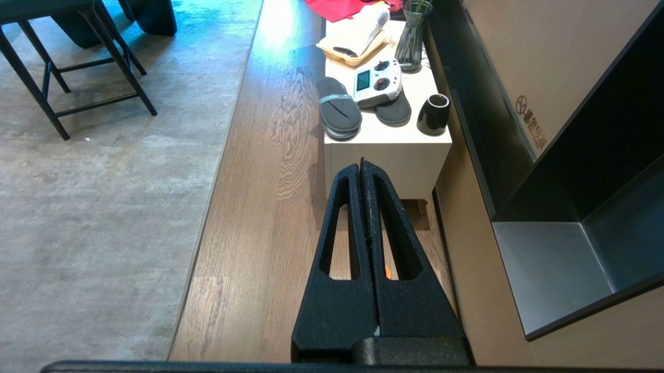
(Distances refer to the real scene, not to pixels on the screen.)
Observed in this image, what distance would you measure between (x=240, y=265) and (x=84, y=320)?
1.713ft

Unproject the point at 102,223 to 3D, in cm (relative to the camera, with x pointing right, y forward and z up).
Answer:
(-89.5, 129.6, -15.6)

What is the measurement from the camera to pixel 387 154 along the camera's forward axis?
1041mm

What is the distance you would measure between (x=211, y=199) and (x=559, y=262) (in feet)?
3.949

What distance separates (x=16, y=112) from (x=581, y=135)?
235.1 cm

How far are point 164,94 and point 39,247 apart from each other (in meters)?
0.911

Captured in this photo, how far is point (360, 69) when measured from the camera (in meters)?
1.138

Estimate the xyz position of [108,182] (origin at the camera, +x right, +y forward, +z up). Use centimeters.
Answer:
(-95.2, 141.7, 0.6)

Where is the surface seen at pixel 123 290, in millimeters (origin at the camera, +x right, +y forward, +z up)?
(-718, 1140, -369)

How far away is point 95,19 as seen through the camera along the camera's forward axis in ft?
4.235

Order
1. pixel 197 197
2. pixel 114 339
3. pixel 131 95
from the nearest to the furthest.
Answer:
pixel 114 339 → pixel 197 197 → pixel 131 95

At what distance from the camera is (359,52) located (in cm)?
119.1

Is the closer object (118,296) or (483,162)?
(483,162)

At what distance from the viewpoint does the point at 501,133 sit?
846mm

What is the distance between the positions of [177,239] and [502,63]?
1211mm

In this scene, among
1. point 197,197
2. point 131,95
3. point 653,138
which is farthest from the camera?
point 131,95

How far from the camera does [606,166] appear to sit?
2.373ft

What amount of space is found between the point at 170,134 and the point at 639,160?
1697mm

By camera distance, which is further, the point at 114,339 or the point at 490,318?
the point at 114,339

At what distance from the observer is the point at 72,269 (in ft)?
3.890

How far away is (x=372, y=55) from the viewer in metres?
1.249

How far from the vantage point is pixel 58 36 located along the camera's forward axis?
211.4cm

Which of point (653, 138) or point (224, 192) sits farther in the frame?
point (224, 192)
